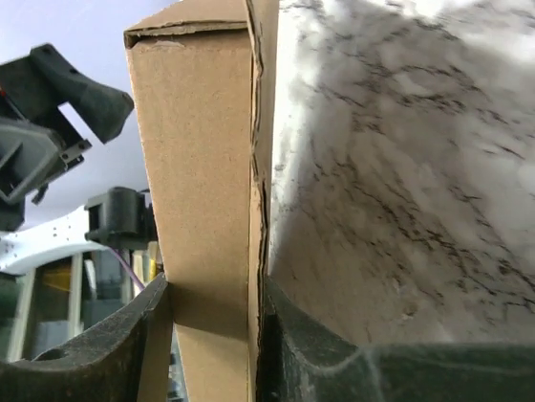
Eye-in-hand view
The box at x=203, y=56 appears at a camera distance of 8 centimeters.
